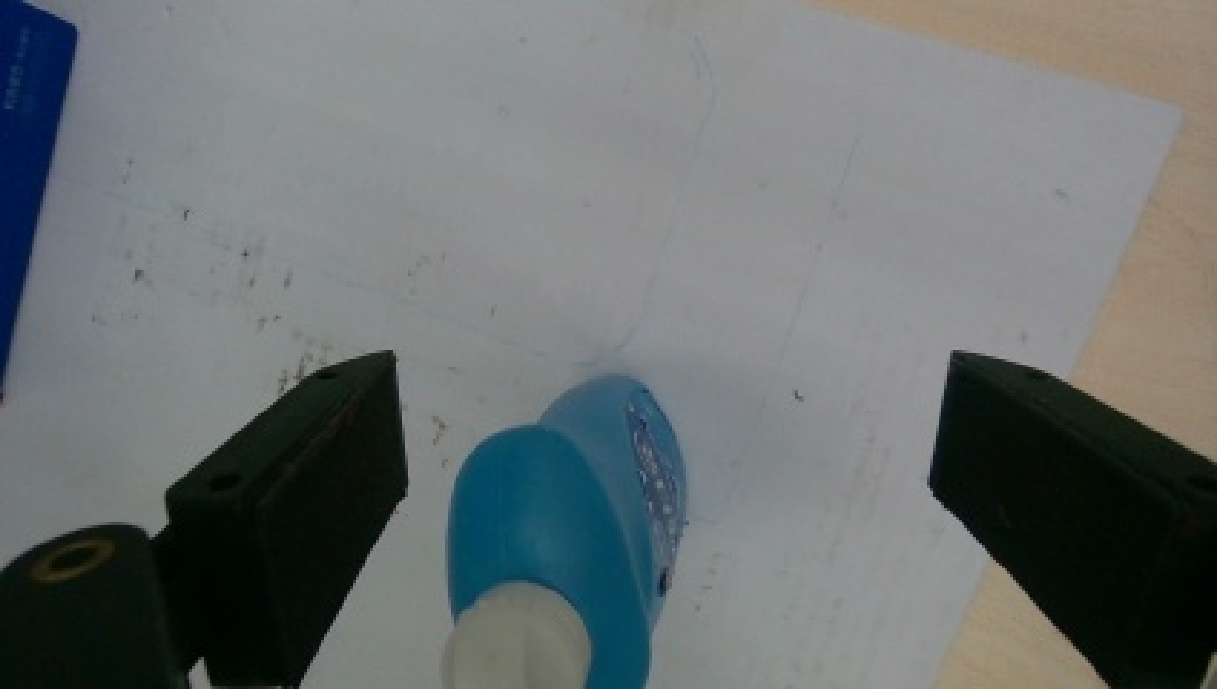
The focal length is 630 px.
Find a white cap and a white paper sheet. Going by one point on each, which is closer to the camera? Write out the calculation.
White cap: at (518, 641), depth ≈ 13.8 cm
White paper sheet: at (744, 202), depth ≈ 30.8 cm
Comparison: 13.8 < 30.8
Closer to the camera: white cap
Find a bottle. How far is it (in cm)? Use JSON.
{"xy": [569, 495], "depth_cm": 16.5}
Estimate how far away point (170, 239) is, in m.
0.371
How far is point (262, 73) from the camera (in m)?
0.353
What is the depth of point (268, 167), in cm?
35.6
